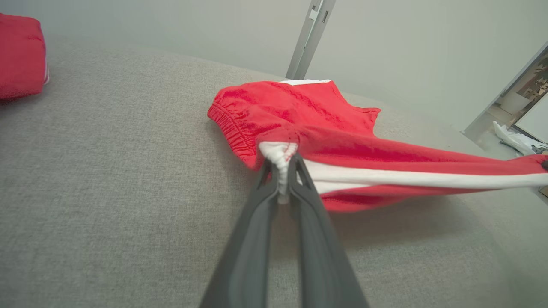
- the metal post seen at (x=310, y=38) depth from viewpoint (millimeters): 711
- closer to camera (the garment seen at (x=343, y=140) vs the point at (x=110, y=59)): garment seen at (x=343, y=140)
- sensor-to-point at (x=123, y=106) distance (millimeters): 226
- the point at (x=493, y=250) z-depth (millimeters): 251
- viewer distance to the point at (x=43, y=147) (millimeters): 165
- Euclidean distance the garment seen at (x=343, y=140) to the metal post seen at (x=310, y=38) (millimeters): 691
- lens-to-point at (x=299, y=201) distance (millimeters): 74
